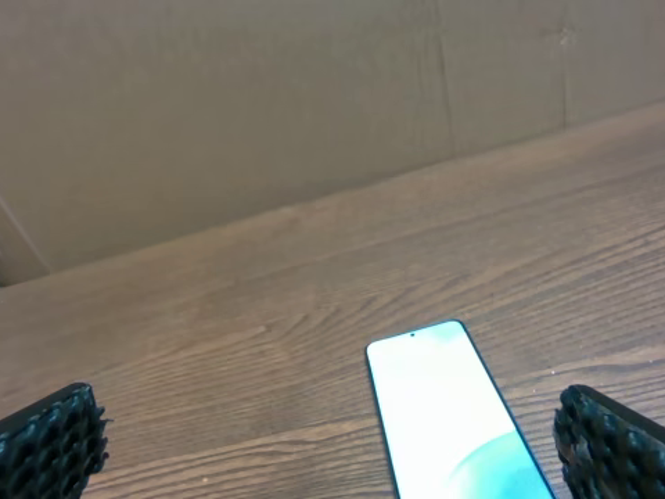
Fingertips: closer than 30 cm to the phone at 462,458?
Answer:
Yes.
